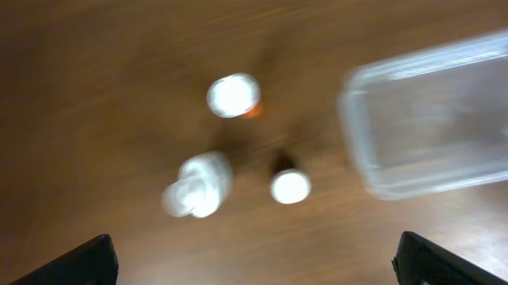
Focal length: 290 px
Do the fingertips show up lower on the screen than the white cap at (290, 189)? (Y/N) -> Y
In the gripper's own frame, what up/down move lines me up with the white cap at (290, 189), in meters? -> 0.084 down
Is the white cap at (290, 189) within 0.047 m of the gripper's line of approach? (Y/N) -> N
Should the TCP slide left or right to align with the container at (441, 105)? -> right
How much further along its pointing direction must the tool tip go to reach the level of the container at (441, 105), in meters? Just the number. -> 0.281
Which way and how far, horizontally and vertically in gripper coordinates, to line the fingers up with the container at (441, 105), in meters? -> 0.231 right, then 0.041 down
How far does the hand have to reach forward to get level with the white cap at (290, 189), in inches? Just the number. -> 6.2
